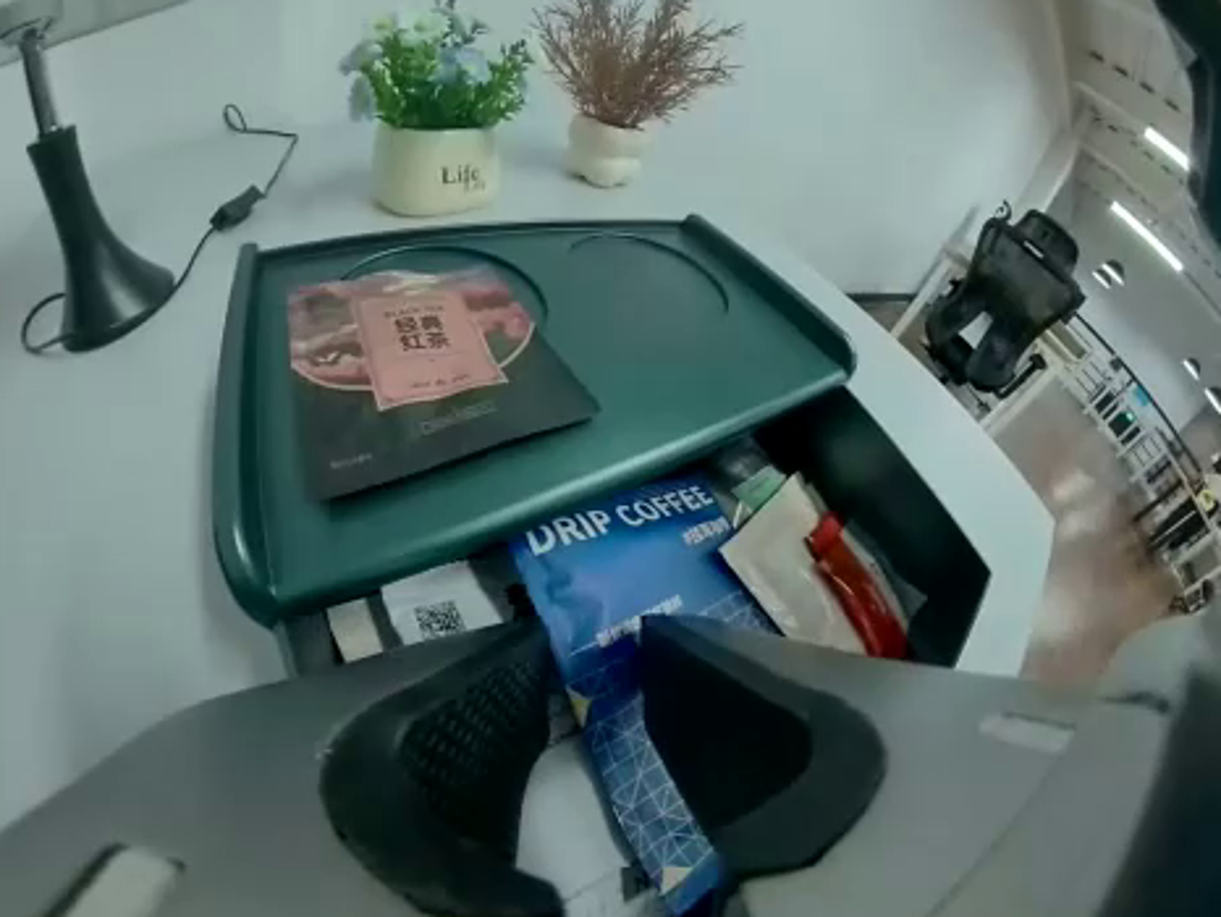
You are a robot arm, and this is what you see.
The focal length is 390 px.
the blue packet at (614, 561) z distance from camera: 11.8 cm
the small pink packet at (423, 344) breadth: 3.6 cm
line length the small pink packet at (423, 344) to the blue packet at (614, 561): 9.0 cm
